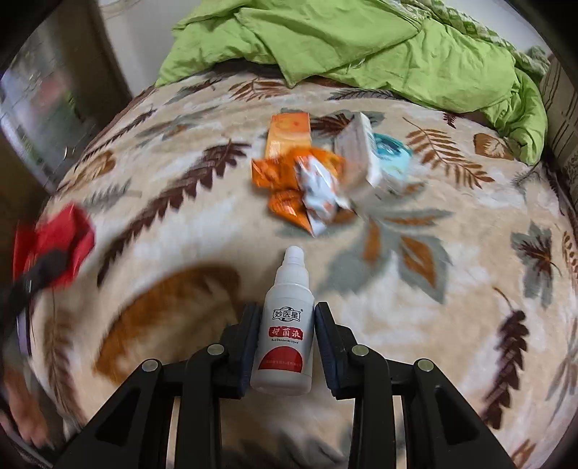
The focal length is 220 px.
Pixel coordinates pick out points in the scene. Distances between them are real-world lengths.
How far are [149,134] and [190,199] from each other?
0.767 ft

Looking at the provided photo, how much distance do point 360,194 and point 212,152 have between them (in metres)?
0.188

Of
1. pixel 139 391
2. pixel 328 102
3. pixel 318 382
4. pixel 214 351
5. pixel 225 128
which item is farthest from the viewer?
pixel 328 102

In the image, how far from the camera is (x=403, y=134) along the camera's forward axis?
25.4 cm

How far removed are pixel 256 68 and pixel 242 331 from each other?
0.538m

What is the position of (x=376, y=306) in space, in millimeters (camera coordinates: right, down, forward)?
(67, 42, 149)

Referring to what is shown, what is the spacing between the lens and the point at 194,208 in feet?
0.675

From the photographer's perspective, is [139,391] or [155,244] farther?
[155,244]

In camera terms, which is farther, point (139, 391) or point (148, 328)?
point (148, 328)

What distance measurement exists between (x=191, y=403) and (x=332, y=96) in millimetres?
421

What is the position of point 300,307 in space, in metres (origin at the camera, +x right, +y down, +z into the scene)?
(0.008, 0.029, 0.110)

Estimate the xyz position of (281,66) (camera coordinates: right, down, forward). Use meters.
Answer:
(-0.006, -0.343, 0.311)

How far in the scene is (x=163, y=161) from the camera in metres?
0.250

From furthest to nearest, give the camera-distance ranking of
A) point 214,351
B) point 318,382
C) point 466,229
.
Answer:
point 466,229 → point 318,382 → point 214,351

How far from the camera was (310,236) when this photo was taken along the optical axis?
184mm

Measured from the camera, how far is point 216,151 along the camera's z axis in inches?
9.74

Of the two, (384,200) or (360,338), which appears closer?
(360,338)

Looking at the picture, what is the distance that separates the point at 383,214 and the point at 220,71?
0.524 meters

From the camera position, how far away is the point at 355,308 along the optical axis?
150mm

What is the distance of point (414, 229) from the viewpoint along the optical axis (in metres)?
0.179

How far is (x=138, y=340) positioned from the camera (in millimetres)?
139

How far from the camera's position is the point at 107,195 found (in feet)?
0.768

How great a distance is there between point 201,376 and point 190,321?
9.7cm
